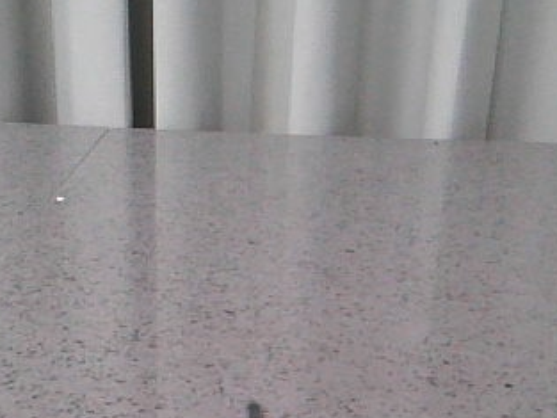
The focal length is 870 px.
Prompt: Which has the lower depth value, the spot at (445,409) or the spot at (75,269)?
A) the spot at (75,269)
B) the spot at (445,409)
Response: B) the spot at (445,409)

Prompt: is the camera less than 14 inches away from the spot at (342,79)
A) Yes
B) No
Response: B) No

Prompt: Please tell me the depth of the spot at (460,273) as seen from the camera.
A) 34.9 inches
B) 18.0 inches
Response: B) 18.0 inches

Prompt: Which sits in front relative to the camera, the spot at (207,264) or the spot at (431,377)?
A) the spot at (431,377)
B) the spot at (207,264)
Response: A) the spot at (431,377)

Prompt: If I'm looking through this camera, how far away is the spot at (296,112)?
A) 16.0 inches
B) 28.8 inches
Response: B) 28.8 inches

